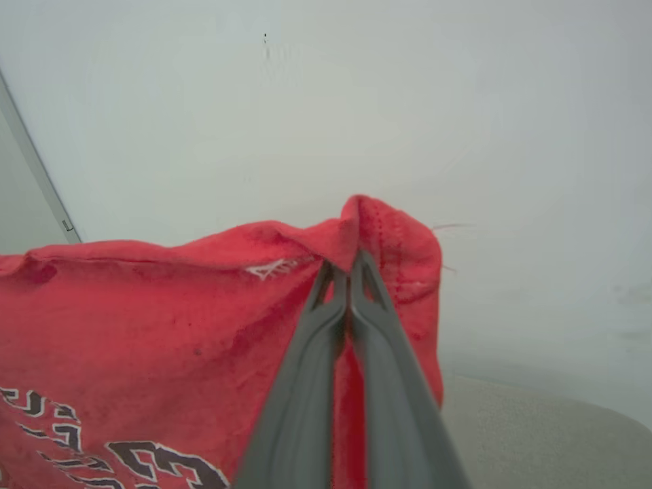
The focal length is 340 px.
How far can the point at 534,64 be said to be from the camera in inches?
17.12

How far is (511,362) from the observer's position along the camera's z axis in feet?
2.180

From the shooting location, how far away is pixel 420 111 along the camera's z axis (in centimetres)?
52.0

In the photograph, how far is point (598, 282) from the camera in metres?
0.531

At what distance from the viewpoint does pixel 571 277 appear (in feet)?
1.789

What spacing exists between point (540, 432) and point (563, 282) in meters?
0.255

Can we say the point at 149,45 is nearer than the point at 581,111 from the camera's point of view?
No

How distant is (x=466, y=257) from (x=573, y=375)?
0.334m

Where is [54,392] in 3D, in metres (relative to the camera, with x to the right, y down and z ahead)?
(-0.152, 0.083, 0.189)

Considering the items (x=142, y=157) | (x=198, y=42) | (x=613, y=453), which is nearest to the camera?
(x=613, y=453)

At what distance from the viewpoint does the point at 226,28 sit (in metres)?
0.578

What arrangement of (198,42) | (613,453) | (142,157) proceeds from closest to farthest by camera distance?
(613,453) → (198,42) → (142,157)

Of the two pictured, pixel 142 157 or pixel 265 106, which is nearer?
pixel 265 106

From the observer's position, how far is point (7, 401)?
0.212m

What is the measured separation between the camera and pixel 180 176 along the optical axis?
770mm

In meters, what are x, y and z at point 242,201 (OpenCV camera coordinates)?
(-0.182, -0.094, 0.737)

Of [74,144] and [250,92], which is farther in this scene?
[74,144]

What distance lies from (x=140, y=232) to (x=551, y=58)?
96.3 centimetres

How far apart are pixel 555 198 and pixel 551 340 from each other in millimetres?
289

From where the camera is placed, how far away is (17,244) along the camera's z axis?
90.7cm

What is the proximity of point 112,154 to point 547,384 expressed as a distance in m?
1.111

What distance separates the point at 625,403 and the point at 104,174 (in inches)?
50.56

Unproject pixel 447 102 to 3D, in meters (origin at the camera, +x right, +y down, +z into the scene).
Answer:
(0.186, -0.219, 0.499)
